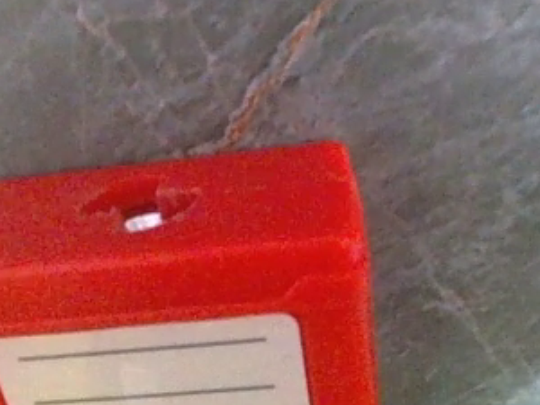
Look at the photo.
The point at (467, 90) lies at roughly 3 inches from the camera.
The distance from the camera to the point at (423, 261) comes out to 3 inches.
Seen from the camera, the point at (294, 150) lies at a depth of 3 inches.
